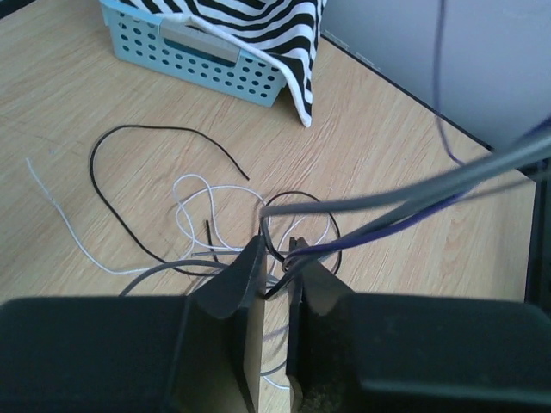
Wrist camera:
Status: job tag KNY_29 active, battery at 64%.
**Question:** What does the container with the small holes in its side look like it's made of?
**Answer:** It looks like it's made of plastic.

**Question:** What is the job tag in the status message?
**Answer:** KNY_29

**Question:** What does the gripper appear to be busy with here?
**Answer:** It seems to be picking up or sorting tangled wires.

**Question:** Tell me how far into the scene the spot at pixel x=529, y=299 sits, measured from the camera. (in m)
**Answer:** Maybe 0.429 meters.

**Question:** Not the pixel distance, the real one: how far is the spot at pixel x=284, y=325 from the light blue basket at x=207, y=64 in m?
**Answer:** The distance is about 0.289 meters.

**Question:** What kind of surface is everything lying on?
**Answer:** A light wood-grain surface

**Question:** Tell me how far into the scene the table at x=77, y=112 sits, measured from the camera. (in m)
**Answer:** I'd say 0.347 meters.

